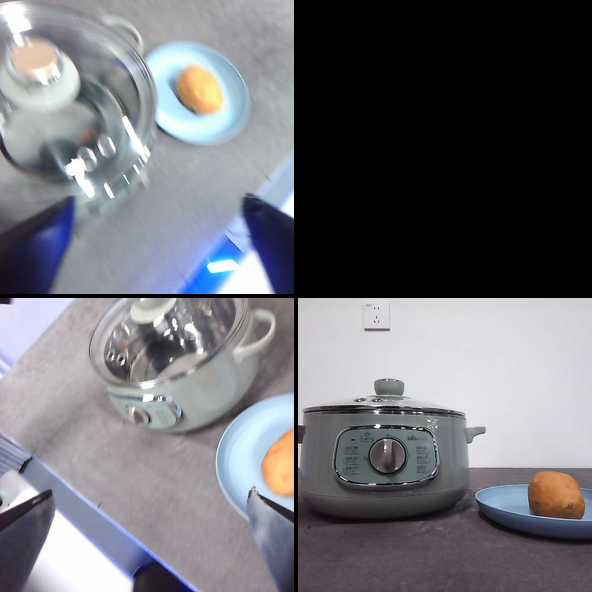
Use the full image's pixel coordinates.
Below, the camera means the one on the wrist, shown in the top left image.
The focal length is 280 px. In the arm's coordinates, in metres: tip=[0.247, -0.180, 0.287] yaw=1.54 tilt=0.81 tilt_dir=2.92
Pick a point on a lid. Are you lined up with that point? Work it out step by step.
Lid: pixel (51, 103)
Going straight down, the gripper lands at: (119, 250)
Error right in the picture ≈ -0.082 m
Error up in the picture ≈ 0.116 m
Picture right, in the arm's axes = (cos(yaw), sin(yaw)) = (cos(1.54), sin(1.54)) = (0.031, 1.000)
Picture up, in the arm's axes = (-sin(yaw), cos(yaw)) = (-1.000, 0.031)
Move = error right × picture right + error up × picture up = -0.082 × (0.031, 1.000) + 0.116 × (-1.000, 0.031) = (-0.119, -0.078) m
Target = tip + move = (0.247, -0.180) + (-0.119, -0.078) = (0.128, -0.258) m
Distance to move = √((-0.119)² + (-0.078)²) = 0.142 m
Lined up (within 0.02 m)? 0.142 ≥ 0.02, so no
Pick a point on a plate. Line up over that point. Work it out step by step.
Plate: pixel (229, 116)
Going straight down, the gripper lands at: (119, 250)
Error right in the picture ≈ 0.182 m
Error up in the picture ≈ 0.228 m
Picture right, in the arm's axes = (cos(yaw), sin(yaw)) = (cos(1.54), sin(1.54)) = (0.031, 1.000)
Picture up, in the arm's axes = (-sin(yaw), cos(yaw)) = (-1.000, 0.031)
Move = error right × picture right + error up × picture up = 0.182 × (0.031, 1.000) + 0.228 × (-1.000, 0.031) = (-0.222, 0.189) m
Target = tip + move = (0.247, -0.180) + (-0.222, 0.189) = (0.025, 0.009) m
Distance to move = √((-0.222)² + 0.189²) = 0.292 m
Lined up already (within 0.02 m)? 0.292 ≥ 0.02, so no
